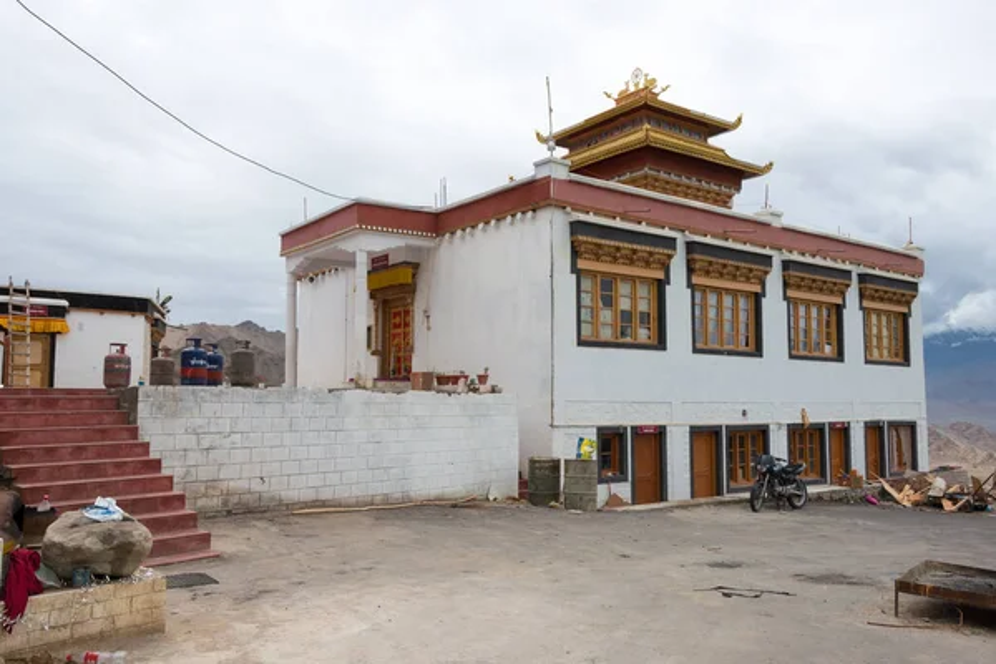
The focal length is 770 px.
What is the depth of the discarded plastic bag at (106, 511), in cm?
616.0
